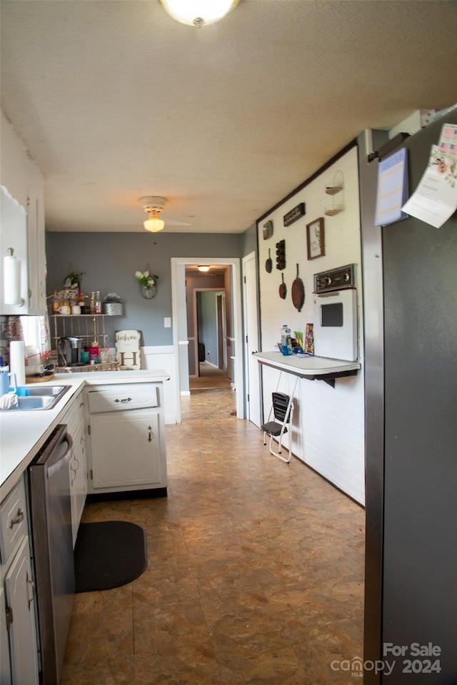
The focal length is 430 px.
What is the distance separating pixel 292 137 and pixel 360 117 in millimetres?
425

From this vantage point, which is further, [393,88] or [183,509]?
[183,509]

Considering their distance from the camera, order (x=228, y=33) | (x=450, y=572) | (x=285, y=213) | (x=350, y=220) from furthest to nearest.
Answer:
(x=285, y=213) → (x=350, y=220) → (x=228, y=33) → (x=450, y=572)

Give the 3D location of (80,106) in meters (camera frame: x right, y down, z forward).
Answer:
(-0.76, -1.22, 2.22)

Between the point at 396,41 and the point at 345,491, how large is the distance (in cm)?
266

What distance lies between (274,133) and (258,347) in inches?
105

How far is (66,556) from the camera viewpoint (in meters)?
1.74

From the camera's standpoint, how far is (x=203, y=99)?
2180 mm

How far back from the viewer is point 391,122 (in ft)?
8.25

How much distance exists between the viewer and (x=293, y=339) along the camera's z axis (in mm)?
3854

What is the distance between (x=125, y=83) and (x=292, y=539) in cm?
255

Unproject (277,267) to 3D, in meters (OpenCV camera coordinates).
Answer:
(0.48, -0.73, 4.20)

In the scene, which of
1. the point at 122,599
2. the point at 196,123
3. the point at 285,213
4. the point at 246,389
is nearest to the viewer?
the point at 122,599

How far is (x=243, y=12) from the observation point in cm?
156

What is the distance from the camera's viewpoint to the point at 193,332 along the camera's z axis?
9.12 meters

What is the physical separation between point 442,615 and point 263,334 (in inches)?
154

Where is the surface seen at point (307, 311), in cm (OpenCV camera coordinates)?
(66, -26, 361)

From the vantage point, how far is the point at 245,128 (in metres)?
2.54

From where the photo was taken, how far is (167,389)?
5375 millimetres

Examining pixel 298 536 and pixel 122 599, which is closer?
pixel 122 599

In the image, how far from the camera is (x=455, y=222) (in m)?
0.86

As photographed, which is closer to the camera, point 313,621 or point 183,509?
point 313,621

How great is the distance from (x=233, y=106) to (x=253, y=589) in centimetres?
243
